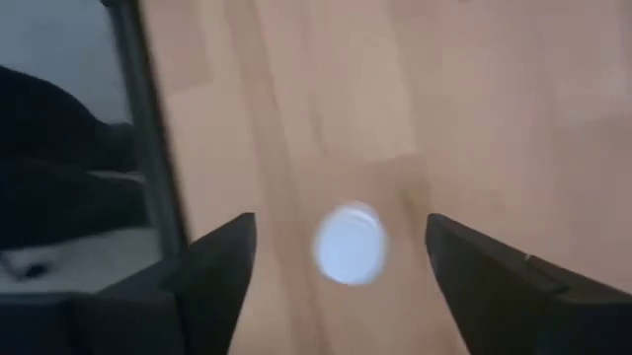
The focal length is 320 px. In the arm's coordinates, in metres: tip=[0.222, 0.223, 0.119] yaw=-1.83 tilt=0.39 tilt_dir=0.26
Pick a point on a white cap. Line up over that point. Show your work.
White cap: at (348, 243)
Going straight down, the gripper lands at: (365, 195)
Gap right in the picture ≈ -0.006 m
Gap up in the picture ≈ -0.022 m
Picture right, in the arm's axes = (cos(yaw), sin(yaw)) = (cos(-1.83), sin(-1.83)) = (-0.256, -0.967)
Picture up, in the arm's axes = (-sin(yaw), cos(yaw)) = (0.967, -0.256)
Move = gap right × picture right + gap up × picture up = -0.006 × (-0.256, -0.967) + (-0.022) × (0.967, -0.256) = (-0.020, 0.011) m
Goal = tip + move = (0.222, 0.223) + (-0.020, 0.011) = (0.202, 0.234) m
Distance to move = √((-0.020)² + 0.011²) = 0.023 m
Lined up to begin with (within 0.02 m)? 0.023 ≥ 0.02, so no
